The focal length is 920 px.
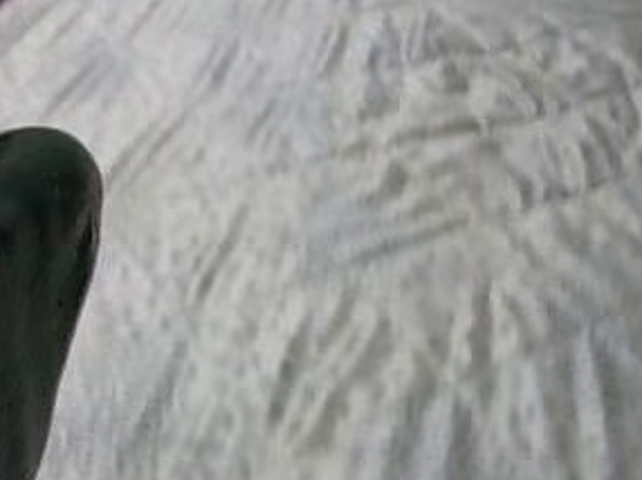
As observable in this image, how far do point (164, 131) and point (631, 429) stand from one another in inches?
13.15

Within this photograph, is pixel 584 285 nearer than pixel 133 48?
Yes

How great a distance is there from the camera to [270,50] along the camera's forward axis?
0.700 metres

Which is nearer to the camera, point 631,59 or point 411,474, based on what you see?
point 411,474

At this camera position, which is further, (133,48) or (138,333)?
(133,48)

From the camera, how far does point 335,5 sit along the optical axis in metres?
0.776

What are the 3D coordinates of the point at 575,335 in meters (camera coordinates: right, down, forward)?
(0.136, 0.051, 0.494)

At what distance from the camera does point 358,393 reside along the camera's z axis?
0.445 metres

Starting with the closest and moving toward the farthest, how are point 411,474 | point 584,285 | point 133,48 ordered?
point 411,474 → point 584,285 → point 133,48

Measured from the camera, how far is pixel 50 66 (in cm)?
64.2

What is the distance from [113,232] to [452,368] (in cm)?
20.0

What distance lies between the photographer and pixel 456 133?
64.1 centimetres

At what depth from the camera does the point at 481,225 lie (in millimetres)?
560

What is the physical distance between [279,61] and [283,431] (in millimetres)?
345

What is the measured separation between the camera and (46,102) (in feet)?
1.987

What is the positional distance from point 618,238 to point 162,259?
28.0cm

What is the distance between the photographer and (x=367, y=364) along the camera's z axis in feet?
1.508

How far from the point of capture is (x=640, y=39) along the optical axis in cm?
80.7

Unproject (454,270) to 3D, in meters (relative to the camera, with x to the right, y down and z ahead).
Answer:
(0.076, 0.017, 0.524)

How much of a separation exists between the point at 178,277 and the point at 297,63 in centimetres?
25.6

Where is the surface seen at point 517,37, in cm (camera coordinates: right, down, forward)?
(17.1, -17.7, 77.6)

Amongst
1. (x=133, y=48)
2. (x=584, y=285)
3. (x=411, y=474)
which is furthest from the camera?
(x=133, y=48)

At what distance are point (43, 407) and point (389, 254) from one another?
44.0 centimetres
